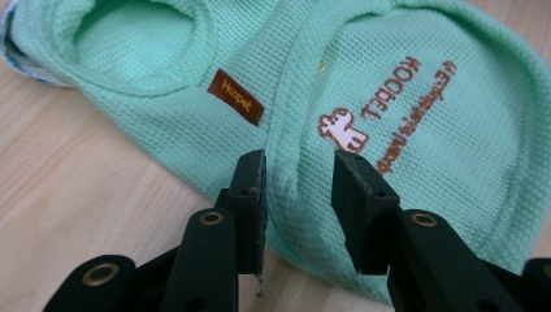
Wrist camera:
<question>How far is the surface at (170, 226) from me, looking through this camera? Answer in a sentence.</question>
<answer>The z-distance from the camera to the surface at (170, 226) is 11.9 centimetres.</answer>
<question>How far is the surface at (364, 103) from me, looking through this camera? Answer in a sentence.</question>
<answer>The z-distance from the camera to the surface at (364, 103) is 12.7 centimetres.</answer>
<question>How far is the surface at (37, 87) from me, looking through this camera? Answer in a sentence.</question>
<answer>The z-distance from the camera to the surface at (37, 87) is 13.8 centimetres.</answer>
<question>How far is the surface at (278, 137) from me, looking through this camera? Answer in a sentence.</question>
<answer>The z-distance from the camera to the surface at (278, 137) is 10.7 centimetres.</answer>
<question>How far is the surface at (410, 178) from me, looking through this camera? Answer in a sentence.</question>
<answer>The z-distance from the camera to the surface at (410, 178) is 11.3 centimetres.</answer>
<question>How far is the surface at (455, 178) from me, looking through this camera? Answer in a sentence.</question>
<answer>The z-distance from the camera to the surface at (455, 178) is 11.3 centimetres.</answer>
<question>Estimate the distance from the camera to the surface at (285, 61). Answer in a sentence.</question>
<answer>Along the camera's viewing axis, the surface at (285, 61) is 11.9 centimetres out.</answer>
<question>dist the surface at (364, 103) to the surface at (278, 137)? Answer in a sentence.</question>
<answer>distance from the surface at (364, 103) to the surface at (278, 137) is roughly 4.6 centimetres</answer>
